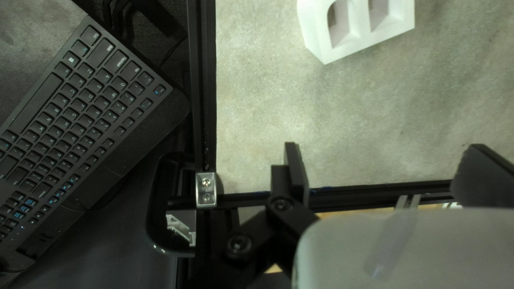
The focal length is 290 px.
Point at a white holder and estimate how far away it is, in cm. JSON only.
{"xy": [355, 44], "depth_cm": 18.8}
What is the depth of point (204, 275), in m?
0.089
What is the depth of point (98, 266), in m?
0.672
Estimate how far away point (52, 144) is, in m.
0.409
